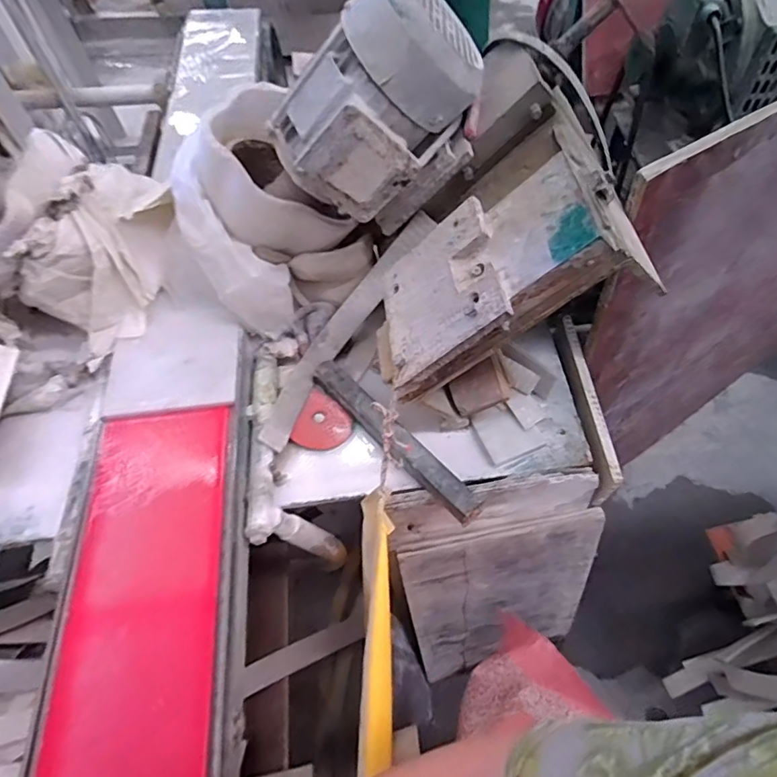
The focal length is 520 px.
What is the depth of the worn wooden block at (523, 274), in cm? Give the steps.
Edges: (392, 379), (654, 266)
Actual span: about 30.7 cm
Span in pixels = sqrt((654 - 392)^2 + (379 - 266)^2) = 285 px
Depth = focal length * actual span / span in pixels = 520 * 30.7 / 285 = 56.0 cm
